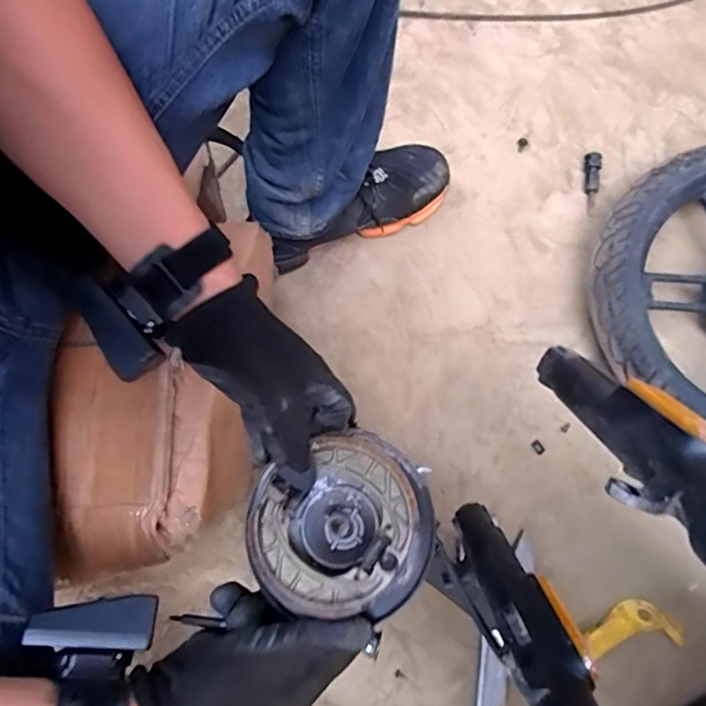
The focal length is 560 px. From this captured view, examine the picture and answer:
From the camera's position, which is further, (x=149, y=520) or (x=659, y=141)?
(x=659, y=141)

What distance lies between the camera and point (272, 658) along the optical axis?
311 mm

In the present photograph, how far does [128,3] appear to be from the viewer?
1.016ft

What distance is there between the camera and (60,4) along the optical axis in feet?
0.879

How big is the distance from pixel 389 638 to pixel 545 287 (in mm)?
463

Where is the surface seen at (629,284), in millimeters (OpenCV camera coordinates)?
(313, -78, 631)

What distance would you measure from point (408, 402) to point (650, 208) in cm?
36.0

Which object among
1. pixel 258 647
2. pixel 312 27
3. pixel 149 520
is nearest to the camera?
pixel 258 647

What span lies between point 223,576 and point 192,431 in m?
0.260

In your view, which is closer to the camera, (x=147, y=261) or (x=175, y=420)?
(x=147, y=261)

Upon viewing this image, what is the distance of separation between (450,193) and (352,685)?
1.971 feet

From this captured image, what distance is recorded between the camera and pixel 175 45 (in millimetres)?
323

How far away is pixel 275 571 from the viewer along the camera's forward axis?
1.159ft

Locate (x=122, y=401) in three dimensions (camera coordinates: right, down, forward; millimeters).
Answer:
(-192, 40, 466)

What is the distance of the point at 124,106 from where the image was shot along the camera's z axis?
29.5cm

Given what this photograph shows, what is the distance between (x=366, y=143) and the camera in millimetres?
545

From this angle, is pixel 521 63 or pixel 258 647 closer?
pixel 258 647

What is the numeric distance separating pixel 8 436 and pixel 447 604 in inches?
18.68

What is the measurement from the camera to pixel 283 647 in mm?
315

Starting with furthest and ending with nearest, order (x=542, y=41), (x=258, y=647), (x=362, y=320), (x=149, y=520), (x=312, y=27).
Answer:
(x=542, y=41)
(x=362, y=320)
(x=149, y=520)
(x=312, y=27)
(x=258, y=647)

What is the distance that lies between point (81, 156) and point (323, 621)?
0.294 meters

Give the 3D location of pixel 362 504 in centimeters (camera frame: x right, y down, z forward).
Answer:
(0.7, 10.8, 39.8)

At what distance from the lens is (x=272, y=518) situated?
366 millimetres
